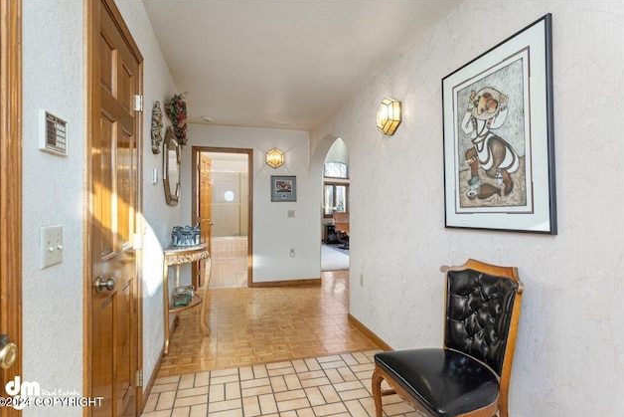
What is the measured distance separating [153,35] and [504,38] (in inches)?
87.6

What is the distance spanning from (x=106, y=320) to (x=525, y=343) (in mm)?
1908

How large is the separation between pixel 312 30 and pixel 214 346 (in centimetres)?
267

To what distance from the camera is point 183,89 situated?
332 centimetres

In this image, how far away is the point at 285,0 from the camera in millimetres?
1896

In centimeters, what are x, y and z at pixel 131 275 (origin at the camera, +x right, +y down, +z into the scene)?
(-99, 37, 174)

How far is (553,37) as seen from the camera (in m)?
1.36

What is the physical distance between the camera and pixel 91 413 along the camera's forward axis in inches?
46.2

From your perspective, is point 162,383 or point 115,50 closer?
point 115,50

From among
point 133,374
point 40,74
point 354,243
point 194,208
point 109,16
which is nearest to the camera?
point 40,74

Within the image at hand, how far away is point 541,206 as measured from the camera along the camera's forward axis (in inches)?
55.4

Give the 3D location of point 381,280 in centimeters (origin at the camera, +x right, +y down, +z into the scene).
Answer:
(63, 65, 286)

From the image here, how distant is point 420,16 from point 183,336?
3.27 m

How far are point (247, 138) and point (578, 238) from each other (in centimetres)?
430

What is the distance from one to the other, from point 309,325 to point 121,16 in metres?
2.93

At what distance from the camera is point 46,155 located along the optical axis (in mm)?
877

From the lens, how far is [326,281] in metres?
5.33

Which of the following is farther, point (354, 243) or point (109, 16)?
point (354, 243)

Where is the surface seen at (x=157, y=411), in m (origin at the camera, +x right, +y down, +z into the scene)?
(-0.92, 1.21, 1.89)

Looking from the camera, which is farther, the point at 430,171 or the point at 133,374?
the point at 430,171

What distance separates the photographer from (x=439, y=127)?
2076 millimetres

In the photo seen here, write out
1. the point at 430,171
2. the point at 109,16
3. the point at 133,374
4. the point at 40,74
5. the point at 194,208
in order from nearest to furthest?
the point at 40,74 < the point at 109,16 < the point at 133,374 < the point at 430,171 < the point at 194,208

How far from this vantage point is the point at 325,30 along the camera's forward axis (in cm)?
221
